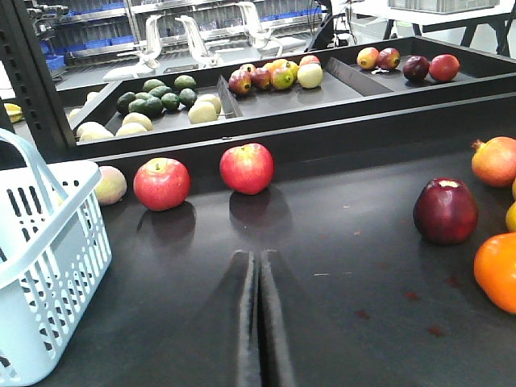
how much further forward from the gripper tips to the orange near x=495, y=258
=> Roughly 258 mm.
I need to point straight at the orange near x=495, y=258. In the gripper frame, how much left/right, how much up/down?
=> In the end effector's frame, pointing the fingers straight at the orange near x=495, y=258 calls for a shift of 253 mm to the right and 154 mm down.
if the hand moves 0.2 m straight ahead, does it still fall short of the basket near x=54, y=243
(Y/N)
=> Y.
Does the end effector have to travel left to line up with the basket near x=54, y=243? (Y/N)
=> Y.
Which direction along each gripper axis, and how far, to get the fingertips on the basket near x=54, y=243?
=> The gripper should go 214 mm to the left, 149 mm down and 285 mm forward.
